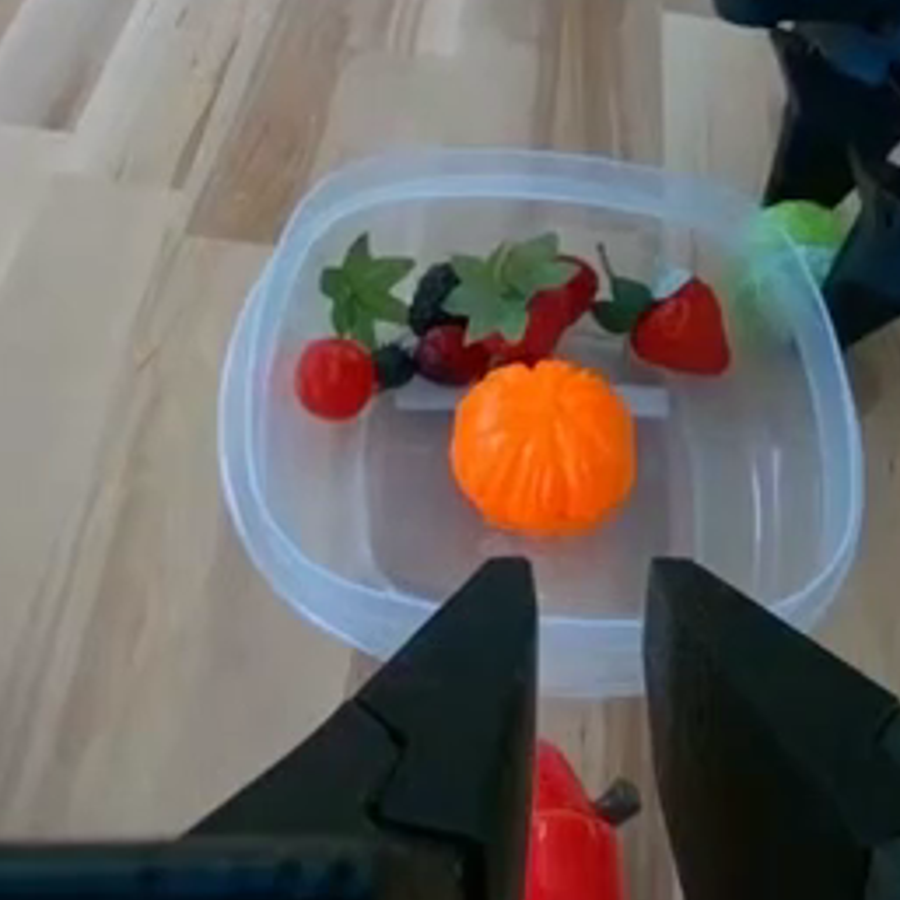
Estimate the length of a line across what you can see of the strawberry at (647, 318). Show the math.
True span ≈ 4.2 cm
Endpoints: (596, 310), (727, 332)
Span in pixels = √((727 − 596)² + (332 − 310)²) = 133 px
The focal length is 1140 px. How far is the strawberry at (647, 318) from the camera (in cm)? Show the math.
Distance from the camera = focal length × true span / span in pixels = 1140 × 4.2 / 133 = 36.0 cm
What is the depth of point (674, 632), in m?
0.091
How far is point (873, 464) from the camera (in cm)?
36.9
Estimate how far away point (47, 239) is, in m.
0.388
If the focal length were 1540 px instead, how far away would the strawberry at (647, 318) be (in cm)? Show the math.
Distance from the camera = focal length × true span / span in pixels = 1540 × 4.2 / 133 = 48.6 cm
